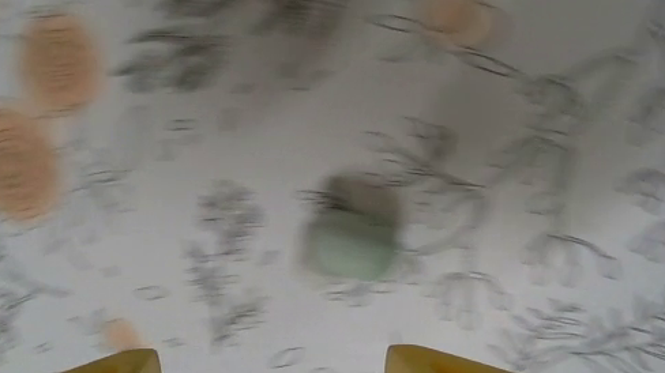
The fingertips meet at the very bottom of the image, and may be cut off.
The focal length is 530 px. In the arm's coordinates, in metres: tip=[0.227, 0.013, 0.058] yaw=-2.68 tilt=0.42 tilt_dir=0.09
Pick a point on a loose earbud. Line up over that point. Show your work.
Loose earbud: pixel (352, 237)
Where the gripper would land: (338, 264)
Error right in the image ≈ 0.003 m
Error up in the image ≈ 0.006 m
Image right, in the arm's axes = (cos(yaw), sin(yaw)) = (cos(-2.68), sin(-2.68)) = (-0.895, -0.445)
Image up, in the arm's axes = (-sin(yaw), cos(yaw)) = (0.445, -0.895)
Move = error right * image right + error up * image up = 0.003 * (-0.895, -0.445) + 0.006 * (0.445, -0.895) = (0.000, -0.007) m
Goal = tip + move = (0.227, 0.013) + (0.000, -0.007) = (0.227, 0.006) m
Length of the move = sqrt(0.000^2 + (-0.007)^2) = 0.007 m
Lined up to begin with (within 0.02 m)? 0.007 < 0.02, so yes
